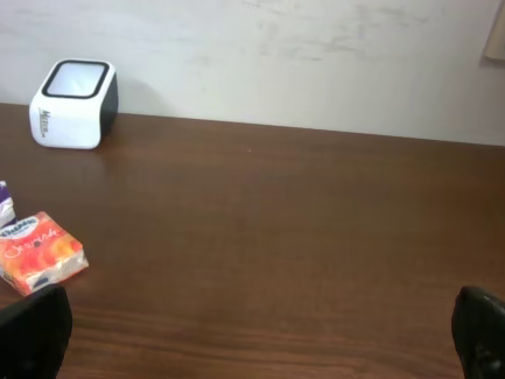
Query: How far to go forward till I'm level with the small orange tissue pack (cm)? Digits only.
Result: 17.1
Query: Looking at this frame, should the TCP go left to align with the small orange tissue pack? Reply YES or NO.
Result: YES.
